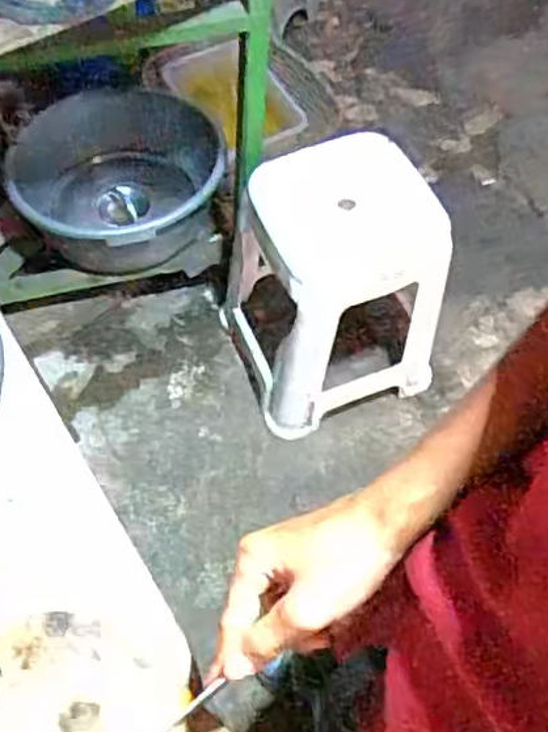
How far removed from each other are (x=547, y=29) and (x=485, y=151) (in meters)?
0.49

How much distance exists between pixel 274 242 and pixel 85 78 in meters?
1.00

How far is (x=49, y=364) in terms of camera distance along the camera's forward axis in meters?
1.60

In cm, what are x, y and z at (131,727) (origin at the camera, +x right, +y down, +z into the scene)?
(-9.3, 23.5, 50.1)

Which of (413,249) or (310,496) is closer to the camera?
(413,249)

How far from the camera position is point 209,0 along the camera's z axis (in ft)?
3.42

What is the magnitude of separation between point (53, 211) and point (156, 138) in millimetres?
337

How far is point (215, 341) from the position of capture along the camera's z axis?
1674 millimetres

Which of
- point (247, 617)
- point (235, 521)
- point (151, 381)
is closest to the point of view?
point (247, 617)

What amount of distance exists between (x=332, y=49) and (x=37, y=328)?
1246 millimetres

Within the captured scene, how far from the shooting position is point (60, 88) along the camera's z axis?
1903 millimetres

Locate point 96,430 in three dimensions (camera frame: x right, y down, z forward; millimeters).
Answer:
(-367, 134, 1557)

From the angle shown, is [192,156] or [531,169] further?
[531,169]

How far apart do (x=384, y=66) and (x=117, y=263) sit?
1.13 metres

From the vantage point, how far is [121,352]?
5.366 feet

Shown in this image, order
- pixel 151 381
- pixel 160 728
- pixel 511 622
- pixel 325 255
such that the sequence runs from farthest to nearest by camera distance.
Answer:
pixel 151 381 > pixel 325 255 > pixel 160 728 > pixel 511 622

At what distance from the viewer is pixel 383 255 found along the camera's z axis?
4.153 feet

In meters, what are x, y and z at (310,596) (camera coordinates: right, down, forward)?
(0.018, 0.125, 0.427)

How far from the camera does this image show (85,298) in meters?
1.62

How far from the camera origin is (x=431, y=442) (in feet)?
1.40

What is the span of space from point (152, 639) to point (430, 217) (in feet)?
3.00

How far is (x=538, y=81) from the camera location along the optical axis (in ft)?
6.96

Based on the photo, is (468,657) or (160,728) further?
(160,728)
